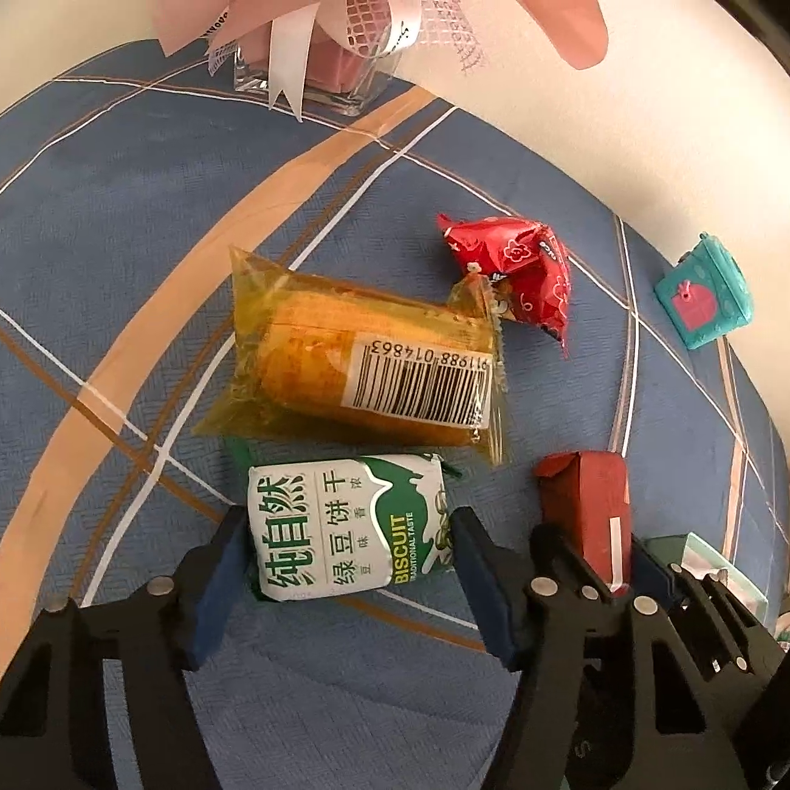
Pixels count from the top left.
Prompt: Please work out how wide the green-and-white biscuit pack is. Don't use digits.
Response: Four centimetres

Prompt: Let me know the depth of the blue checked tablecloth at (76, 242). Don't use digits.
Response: Fourteen centimetres

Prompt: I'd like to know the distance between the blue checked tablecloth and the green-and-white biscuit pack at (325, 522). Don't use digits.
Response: Eighteen centimetres

